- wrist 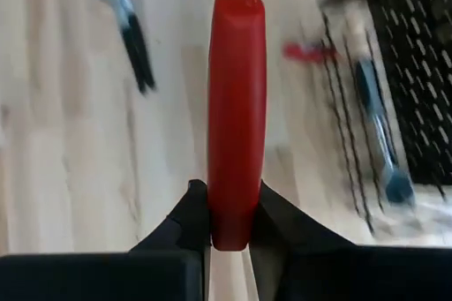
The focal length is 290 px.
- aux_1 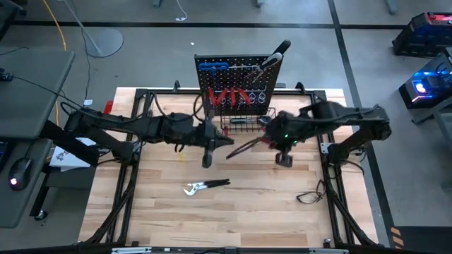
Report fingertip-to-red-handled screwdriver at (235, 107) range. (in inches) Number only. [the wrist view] 1.8
